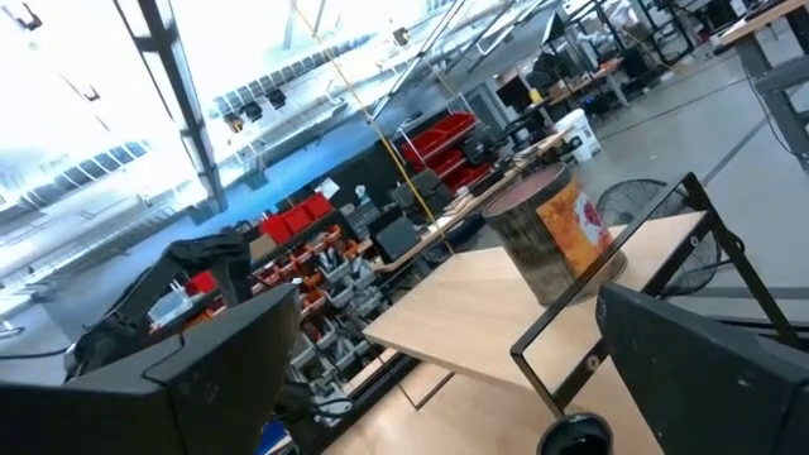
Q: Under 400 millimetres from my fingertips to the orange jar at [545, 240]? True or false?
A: true
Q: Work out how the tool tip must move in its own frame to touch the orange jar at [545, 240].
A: right: 89 millimetres, then down: 55 millimetres, then forward: 178 millimetres
